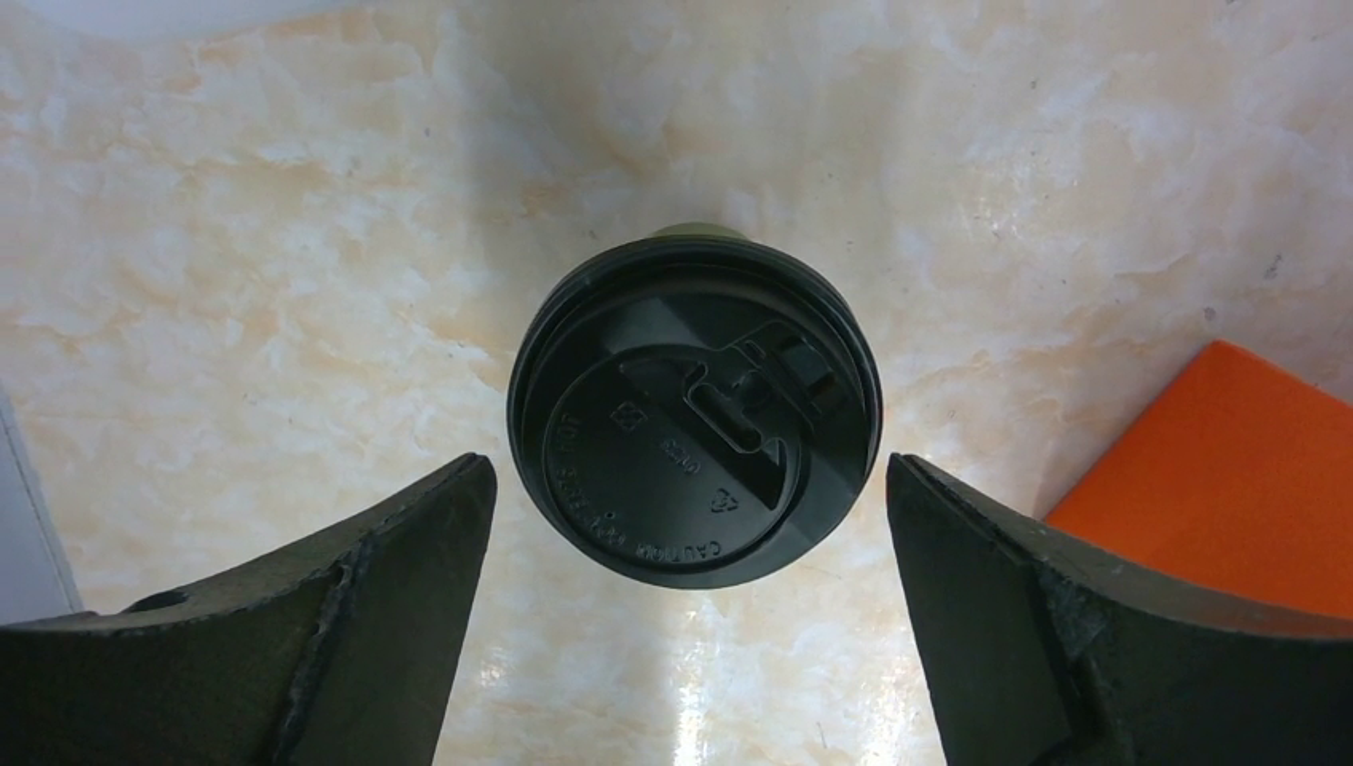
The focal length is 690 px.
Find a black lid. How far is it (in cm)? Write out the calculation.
Location: (698, 399)
Edges: (510, 399), (879, 423)
Apparent size = √((879 − 510)² + (423 − 399)²) = 370 px
Real size ≈ 8.4 cm
Depth = focal length × real size ÷ apparent size = 690 × 8.4 ÷ 370 = 15.7 cm
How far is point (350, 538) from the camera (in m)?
0.10
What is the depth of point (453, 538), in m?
0.12
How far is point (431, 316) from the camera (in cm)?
26.9
